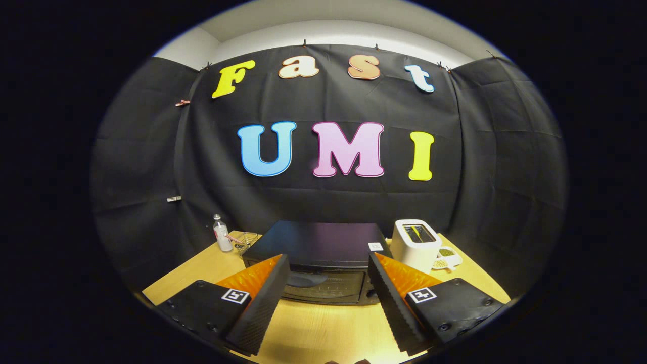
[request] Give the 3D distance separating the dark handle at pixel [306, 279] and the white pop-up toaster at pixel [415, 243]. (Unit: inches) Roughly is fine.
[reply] 12 inches
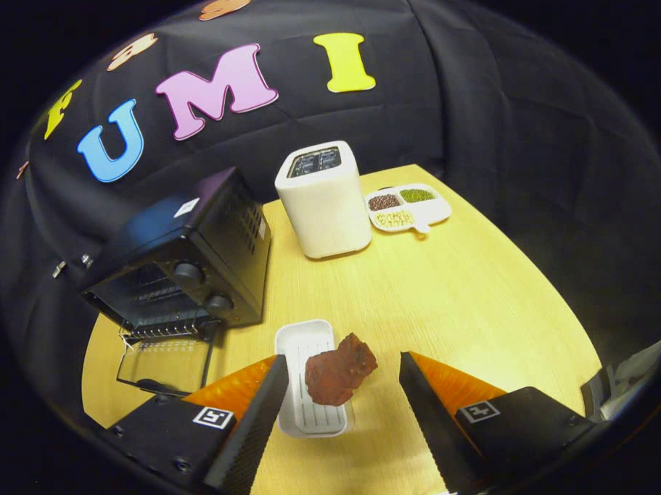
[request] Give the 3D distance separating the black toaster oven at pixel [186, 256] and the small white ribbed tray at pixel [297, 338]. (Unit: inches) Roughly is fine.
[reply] 7 inches
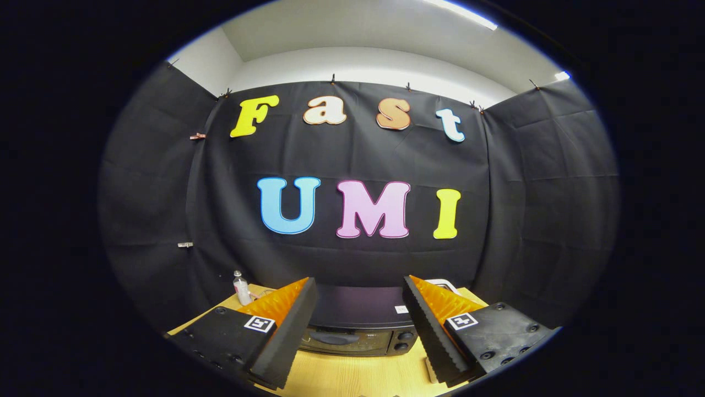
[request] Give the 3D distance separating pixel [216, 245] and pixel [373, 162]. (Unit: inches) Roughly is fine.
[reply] 40 inches
